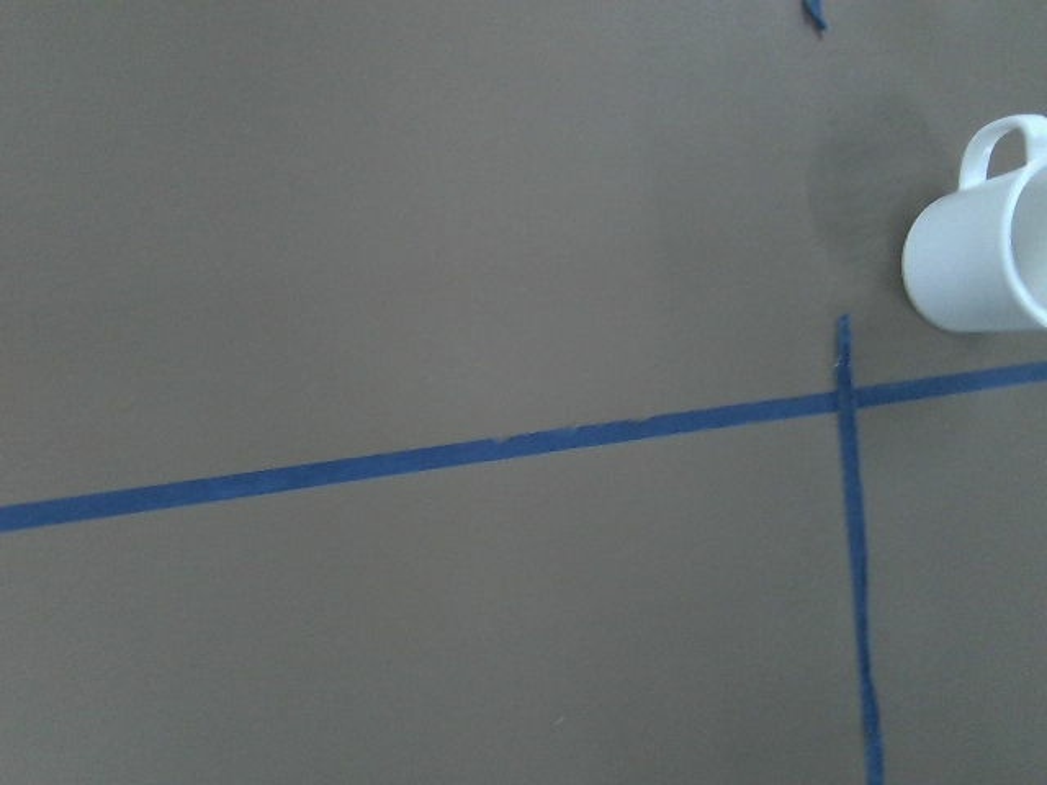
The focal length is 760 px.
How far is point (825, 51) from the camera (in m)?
0.372
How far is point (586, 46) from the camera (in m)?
0.349
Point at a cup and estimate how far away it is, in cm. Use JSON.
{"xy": [975, 246], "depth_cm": 33.6}
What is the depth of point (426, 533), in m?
0.331
